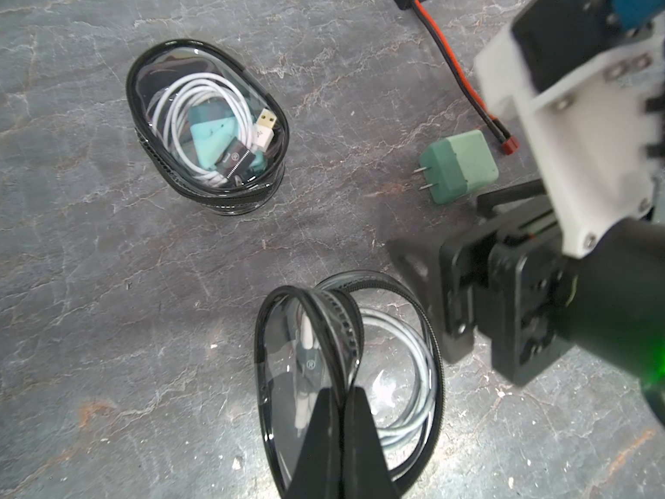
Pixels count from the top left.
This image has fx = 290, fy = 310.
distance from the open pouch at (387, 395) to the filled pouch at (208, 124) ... 20.8 cm
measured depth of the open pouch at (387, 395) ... 20.5 cm
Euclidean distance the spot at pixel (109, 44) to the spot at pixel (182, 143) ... 10.7 cm
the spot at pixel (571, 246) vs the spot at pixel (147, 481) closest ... The spot at pixel (571, 246)
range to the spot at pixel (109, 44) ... 21.2 cm
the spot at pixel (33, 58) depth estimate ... 20.3 cm
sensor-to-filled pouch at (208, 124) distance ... 18.6 cm
